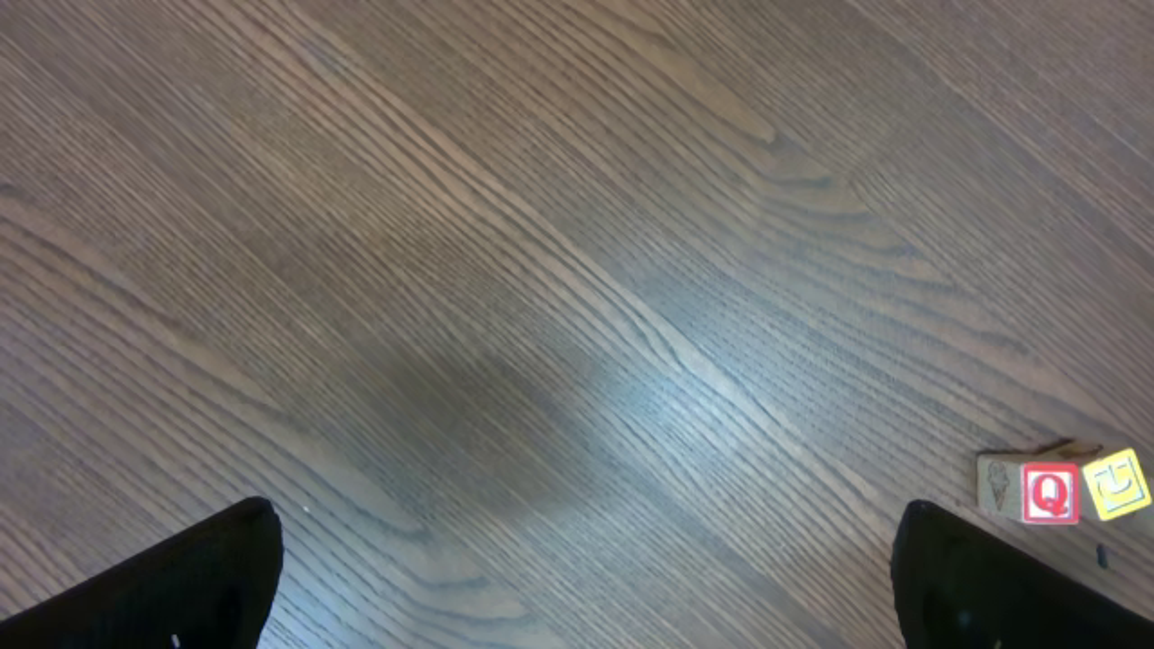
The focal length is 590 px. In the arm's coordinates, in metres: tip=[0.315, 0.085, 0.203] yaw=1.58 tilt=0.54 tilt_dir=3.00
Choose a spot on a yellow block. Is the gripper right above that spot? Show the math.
Yellow block: at (1115, 480)
Spot straight below the gripper: (540, 423)
Error right in the picture ~ 0.291 m
Error up in the picture ~ -0.026 m
Picture right, in the arm's axes = (cos(yaw), sin(yaw)) = (cos(1.58), sin(1.58)) = (-0.009, 1.000)
Picture up, in the arm's axes = (-sin(yaw), cos(yaw)) = (-1.000, -0.009)
Move = error right * picture right + error up * picture up = 0.291 * (-0.009, 1.000) + (-0.026) * (-1.000, -0.009) = (0.023, 0.291) m
Goal = tip + move = (0.315, 0.085) + (0.023, 0.291) = (0.338, 0.376) m
Distance to move = sqrt(0.023**2 + 0.291**2) = 0.292 m
Lined up (within 0.02 m)? 0.292 >= 0.02, so no
